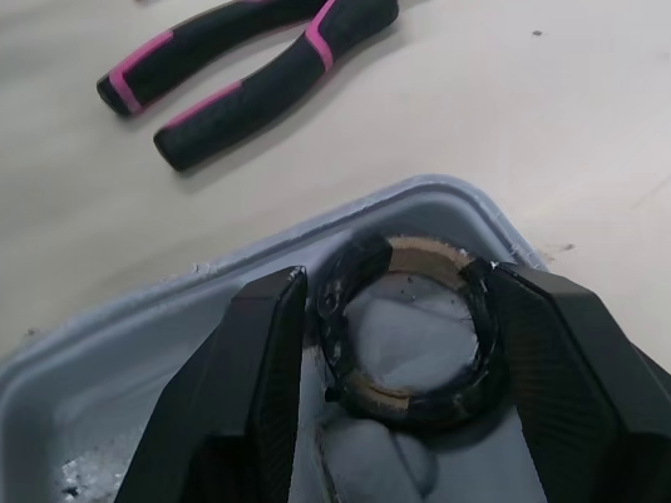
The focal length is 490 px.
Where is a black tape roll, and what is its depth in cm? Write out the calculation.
Location: (475, 390)
Edges: (392, 237), (426, 430)
Size in pixels = sqrt((426 - 392)^2 + (430 - 237)^2) = 196 px
Real size: about 4.3 cm
Depth = focal length * real size / size in pixels = 490 * 4.3 / 196 = 10.8 cm
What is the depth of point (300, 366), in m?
0.10
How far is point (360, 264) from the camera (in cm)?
11.5
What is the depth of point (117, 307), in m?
0.11
